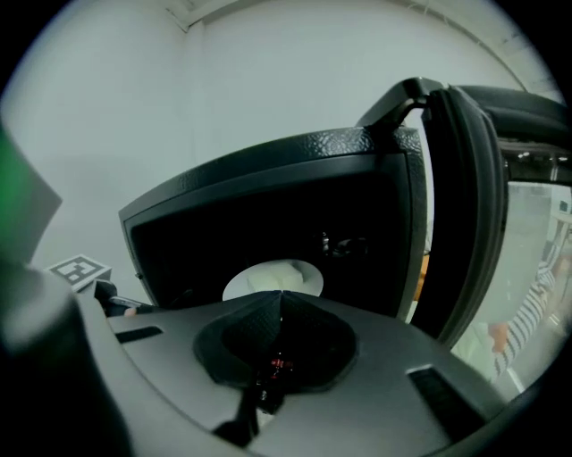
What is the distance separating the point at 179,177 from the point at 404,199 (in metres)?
0.18

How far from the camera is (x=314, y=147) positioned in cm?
7.9

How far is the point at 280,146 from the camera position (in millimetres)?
82

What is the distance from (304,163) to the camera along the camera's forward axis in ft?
0.27

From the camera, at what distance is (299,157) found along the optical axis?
82 millimetres

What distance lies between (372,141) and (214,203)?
0.12m

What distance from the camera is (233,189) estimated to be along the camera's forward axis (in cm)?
9.3

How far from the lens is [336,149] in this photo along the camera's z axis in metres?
0.08

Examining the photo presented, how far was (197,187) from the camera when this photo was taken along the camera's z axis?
9.7 centimetres

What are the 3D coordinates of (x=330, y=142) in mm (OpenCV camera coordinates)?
(29, -55, 77)

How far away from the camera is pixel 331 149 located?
0.08 metres

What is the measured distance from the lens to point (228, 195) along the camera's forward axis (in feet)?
0.31

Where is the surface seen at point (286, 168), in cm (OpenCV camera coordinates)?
(0.1, -3.9, 8.5)

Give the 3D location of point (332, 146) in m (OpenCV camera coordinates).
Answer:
(0.030, -0.052, 0.077)
